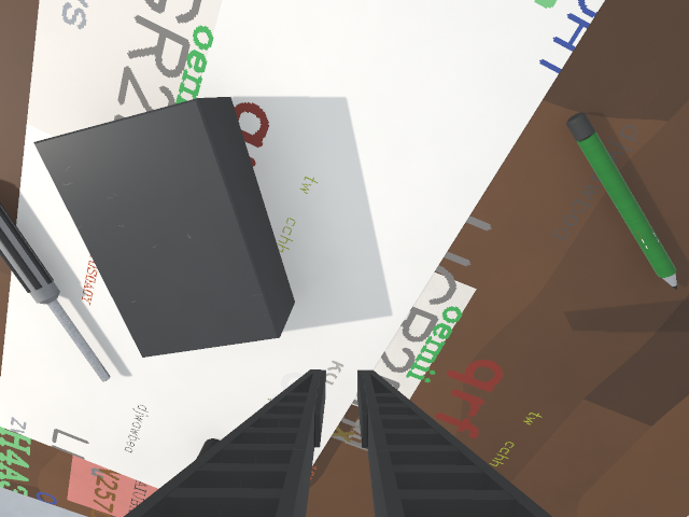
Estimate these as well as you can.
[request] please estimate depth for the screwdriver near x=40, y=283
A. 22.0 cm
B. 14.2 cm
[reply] A
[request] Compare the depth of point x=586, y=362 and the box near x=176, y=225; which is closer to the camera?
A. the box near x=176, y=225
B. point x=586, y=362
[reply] A
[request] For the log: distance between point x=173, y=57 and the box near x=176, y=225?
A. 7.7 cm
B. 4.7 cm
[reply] A
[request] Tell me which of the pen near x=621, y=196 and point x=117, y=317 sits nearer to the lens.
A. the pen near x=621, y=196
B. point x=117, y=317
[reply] A
